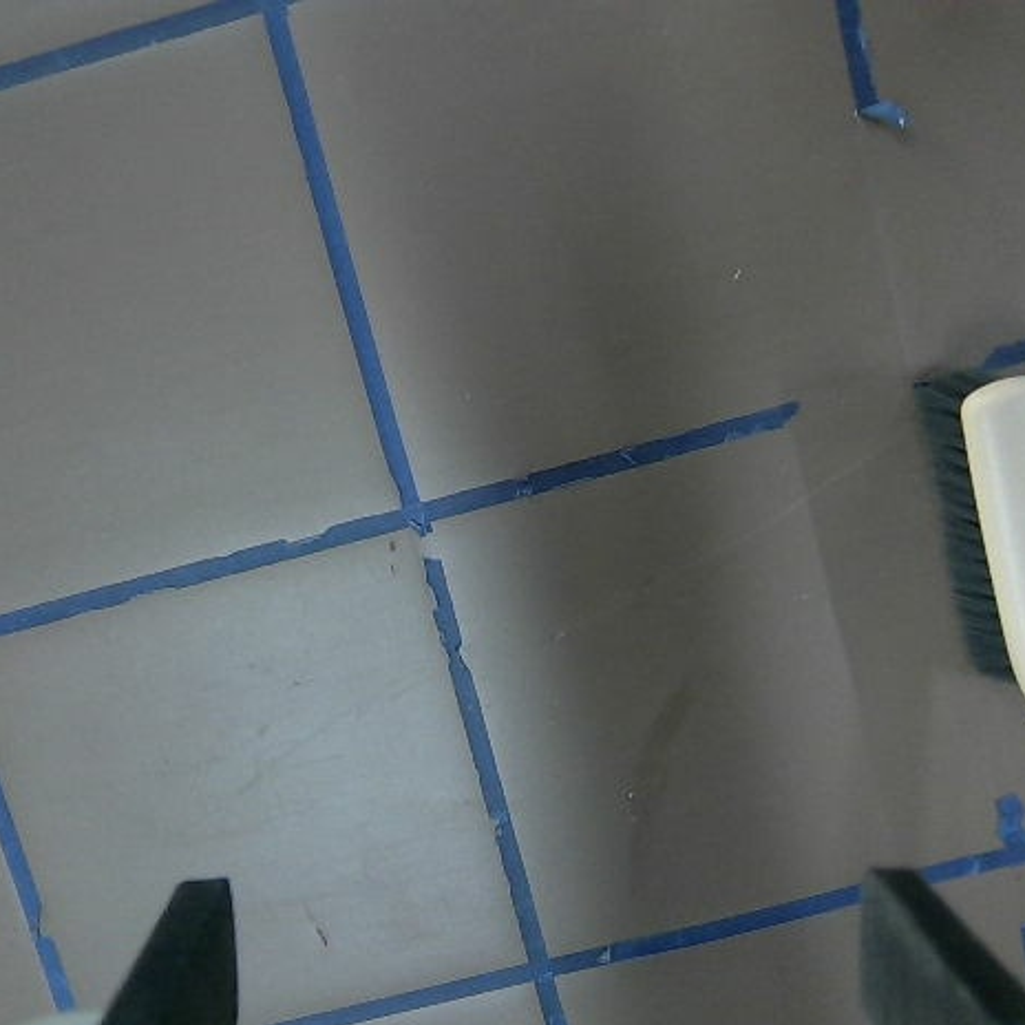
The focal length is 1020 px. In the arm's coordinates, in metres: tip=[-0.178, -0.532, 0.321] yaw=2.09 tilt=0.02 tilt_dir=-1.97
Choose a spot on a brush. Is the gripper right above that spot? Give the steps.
Brush: pixel (992, 429)
Spot straight below the gripper: (502, 588)
Error right in the picture ≈ 0.201 m
Error up in the picture ≈ 0.071 m
Picture right, in the arm's axes = (cos(yaw), sin(yaw)) = (cos(2.09), sin(2.09)) = (-0.496, 0.868)
Picture up, in the arm's axes = (-sin(yaw), cos(yaw)) = (-0.868, -0.496)
Move = error right × picture right + error up × picture up = 0.201 × (-0.496, 0.868) + 0.071 × (-0.868, -0.496) = (-0.161, 0.139) m
Target = tip + move = (-0.178, -0.532) + (-0.161, 0.139) = (-0.339, -0.393) m
Length of the move = √((-0.161)² + 0.139²) = 0.213 m
Lined up (within 0.02 m)? 0.213 ≥ 0.02, so no
